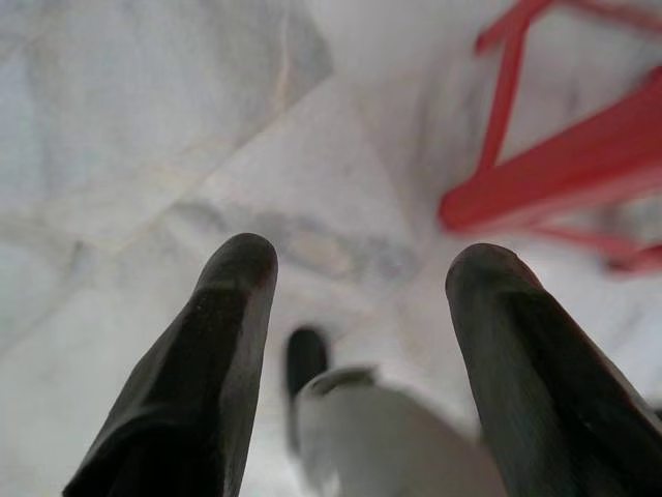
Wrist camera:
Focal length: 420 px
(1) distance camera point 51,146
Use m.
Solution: The camera is 0.633 meters from point 51,146.
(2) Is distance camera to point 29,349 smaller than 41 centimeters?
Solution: no
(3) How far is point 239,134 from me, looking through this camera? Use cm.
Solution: Point 239,134 sits about 64.9 centimeters away.
